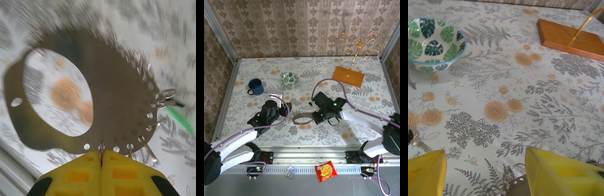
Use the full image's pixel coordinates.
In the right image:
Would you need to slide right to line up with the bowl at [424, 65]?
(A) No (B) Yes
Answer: A
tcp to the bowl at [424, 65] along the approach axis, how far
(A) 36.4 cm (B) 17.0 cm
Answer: B
